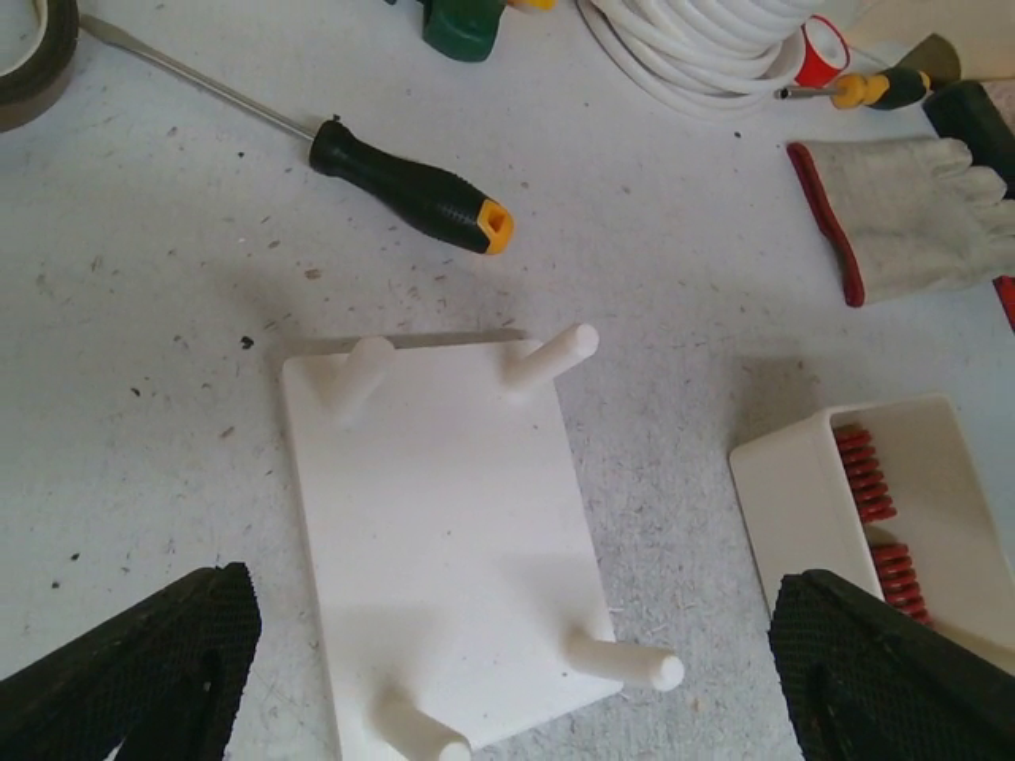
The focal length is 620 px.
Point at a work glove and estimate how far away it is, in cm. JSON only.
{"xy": [912, 214], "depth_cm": 47.6}
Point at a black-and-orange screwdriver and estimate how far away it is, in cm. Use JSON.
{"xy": [416, 187], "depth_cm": 27.8}
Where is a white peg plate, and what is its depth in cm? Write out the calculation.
Pixel: (444, 523)
Opposite edges: (452, 344), (515, 732)
Apparent size = sqrt((515 - 452)**2 + (732 - 344)**2) = 393 px
Real size ~ 15.9 cm
Distance = focal length * real size / apparent size = 620 * 15.9 / 393 = 25.1 cm
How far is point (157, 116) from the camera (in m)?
0.258
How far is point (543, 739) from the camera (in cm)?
25.7
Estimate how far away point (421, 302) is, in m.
0.289
